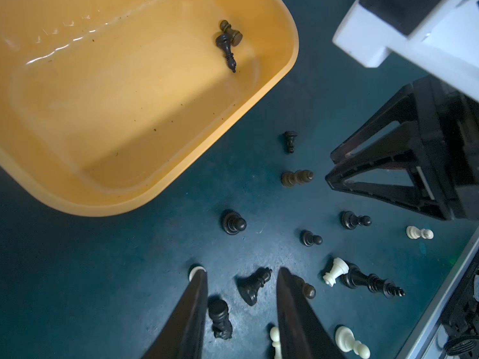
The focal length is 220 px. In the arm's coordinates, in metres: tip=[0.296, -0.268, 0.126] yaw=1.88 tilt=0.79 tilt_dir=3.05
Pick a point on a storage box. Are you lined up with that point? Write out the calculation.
Storage box: at (103, 108)
Where the gripper would land if lowered vertically: (196, 252)
Error right in the picture ≈ -0.088 m
Error up in the picture ≈ 0.115 m
Picture right, in the arm's axes = (cos(yaw), sin(yaw)) = (cos(1.88), sin(1.88)) = (-0.304, 0.953)
Picture up, in the arm's axes = (-sin(yaw), cos(yaw)) = (-0.953, -0.304)
Move = error right · picture right + error up · picture up = -0.088 · (-0.304, 0.953) + 0.115 · (-0.953, -0.304) = (-0.083, -0.119) m
Goal = tip + move = (0.296, -0.268) + (-0.083, -0.119) = (0.213, -0.387) m
Length of the move = √((-0.083)² + (-0.119)²) = 0.145 m
Lined up (within 0.02 m)? 0.145 ≥ 0.02, so no
